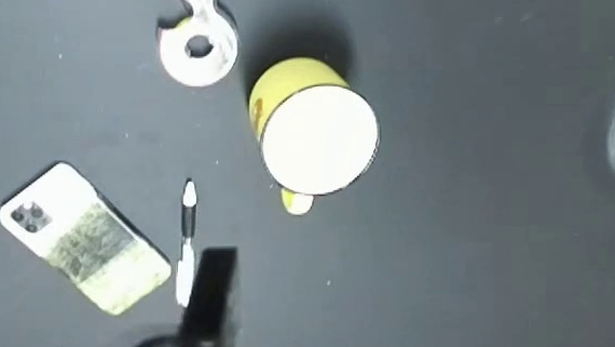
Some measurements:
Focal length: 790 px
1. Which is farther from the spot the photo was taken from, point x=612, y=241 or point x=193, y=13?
Between point x=193, y=13 and point x=612, y=241, the one that lies farther from the camera is point x=612, y=241.
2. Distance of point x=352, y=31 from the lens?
Point x=352, y=31 is at a depth of 0.674 m.
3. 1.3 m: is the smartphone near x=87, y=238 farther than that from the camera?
nope
